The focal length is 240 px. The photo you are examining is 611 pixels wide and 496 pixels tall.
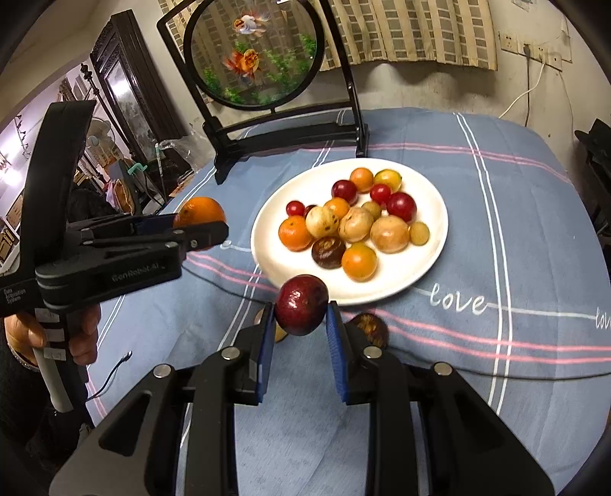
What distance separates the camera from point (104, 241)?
0.088m

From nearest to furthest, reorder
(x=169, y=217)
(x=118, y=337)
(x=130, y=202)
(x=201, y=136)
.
1. (x=169, y=217)
2. (x=118, y=337)
3. (x=201, y=136)
4. (x=130, y=202)

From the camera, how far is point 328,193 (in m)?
0.360

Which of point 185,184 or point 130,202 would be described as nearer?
point 185,184

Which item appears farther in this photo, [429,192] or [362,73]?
[362,73]

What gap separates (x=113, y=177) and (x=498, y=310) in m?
2.402

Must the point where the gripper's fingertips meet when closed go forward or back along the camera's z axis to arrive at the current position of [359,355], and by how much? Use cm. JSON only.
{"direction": "back", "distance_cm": 5.2}

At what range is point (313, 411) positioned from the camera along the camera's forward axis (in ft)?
0.606

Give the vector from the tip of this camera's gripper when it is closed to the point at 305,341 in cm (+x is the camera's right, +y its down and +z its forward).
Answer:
(0.2, 6.2, 10.6)

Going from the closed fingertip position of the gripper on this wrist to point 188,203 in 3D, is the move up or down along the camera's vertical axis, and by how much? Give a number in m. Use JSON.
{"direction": "up", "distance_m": 0.072}

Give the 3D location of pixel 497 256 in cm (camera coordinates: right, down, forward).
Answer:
(22.8, 1.0, 20.5)

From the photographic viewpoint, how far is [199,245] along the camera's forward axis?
149mm

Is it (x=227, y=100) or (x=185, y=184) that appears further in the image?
(x=185, y=184)

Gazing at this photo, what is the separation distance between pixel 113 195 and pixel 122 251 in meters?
2.146

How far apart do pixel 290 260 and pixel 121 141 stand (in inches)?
84.21

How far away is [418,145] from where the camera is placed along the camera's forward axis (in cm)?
37.0

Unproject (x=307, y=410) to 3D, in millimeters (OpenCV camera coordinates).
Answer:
(5, 155, 187)

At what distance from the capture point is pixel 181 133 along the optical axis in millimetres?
1356

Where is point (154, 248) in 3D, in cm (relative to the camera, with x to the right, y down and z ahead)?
(-7.4, 0.0, 10.1)

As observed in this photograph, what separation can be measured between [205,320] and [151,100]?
60.28 inches

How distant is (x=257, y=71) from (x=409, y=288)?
0.456 metres

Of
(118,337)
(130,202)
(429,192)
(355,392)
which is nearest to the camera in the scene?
(355,392)

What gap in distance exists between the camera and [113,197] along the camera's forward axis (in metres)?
1.505

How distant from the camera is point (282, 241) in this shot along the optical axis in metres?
0.297

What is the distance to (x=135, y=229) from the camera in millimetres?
158

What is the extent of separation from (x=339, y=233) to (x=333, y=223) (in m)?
0.016

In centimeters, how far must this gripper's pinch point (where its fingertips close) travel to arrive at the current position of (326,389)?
12.2
